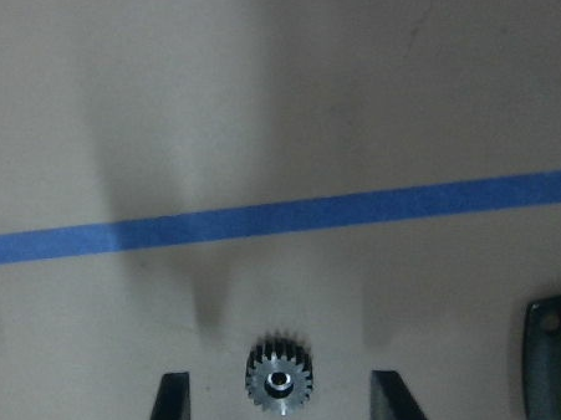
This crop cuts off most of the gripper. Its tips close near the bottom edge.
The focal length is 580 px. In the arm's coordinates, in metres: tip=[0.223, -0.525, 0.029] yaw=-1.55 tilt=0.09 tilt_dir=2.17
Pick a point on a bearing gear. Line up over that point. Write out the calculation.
Bearing gear: at (279, 380)
Going straight down, the gripper lands at: (279, 369)
Gap right in the picture: about 0.000 m
Gap up in the picture: about -0.005 m
Picture right, in the arm's axes = (cos(yaw), sin(yaw)) = (cos(-1.55), sin(-1.55)) = (0.021, -1.000)
Picture up, in the arm's axes = (-sin(yaw), cos(yaw)) = (1.000, 0.021)
Move = gap right * picture right + gap up * picture up = 0.000 * (0.021, -1.000) + (-0.005) * (1.000, 0.021) = (-0.005, 0.000) m
New position = tip + move = (0.223, -0.525) + (-0.005, 0.000) = (0.218, -0.525) m
Distance to move = sqrt((-0.005)^2 + 0.000^2) = 0.005 m
Lined up to begin with (within 0.02 m)? 0.005 < 0.02, so yes
